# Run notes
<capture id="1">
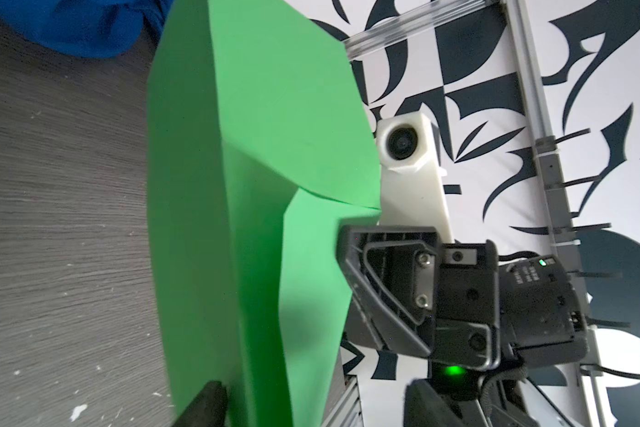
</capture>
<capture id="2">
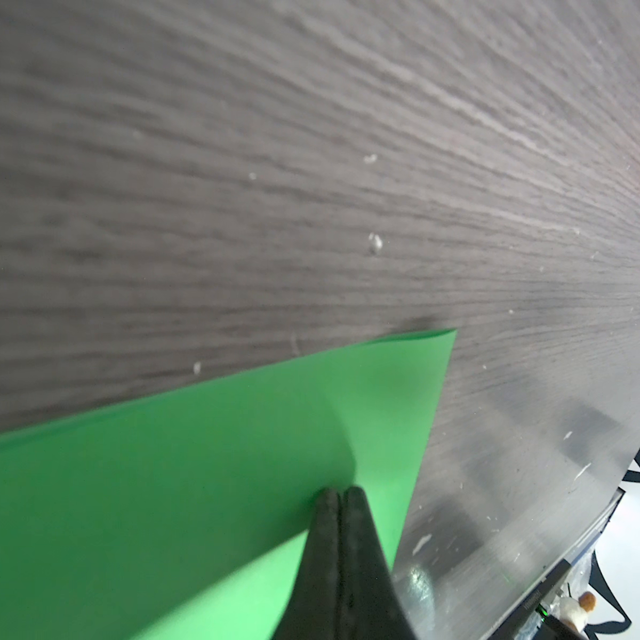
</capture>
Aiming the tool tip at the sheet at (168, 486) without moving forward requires 2.9 centimetres left and 3.2 centimetres up.
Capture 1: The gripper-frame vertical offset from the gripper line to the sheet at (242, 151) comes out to 6.4 centimetres up.
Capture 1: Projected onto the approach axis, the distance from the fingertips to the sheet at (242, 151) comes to 3.2 centimetres.
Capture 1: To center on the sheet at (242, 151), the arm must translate left.
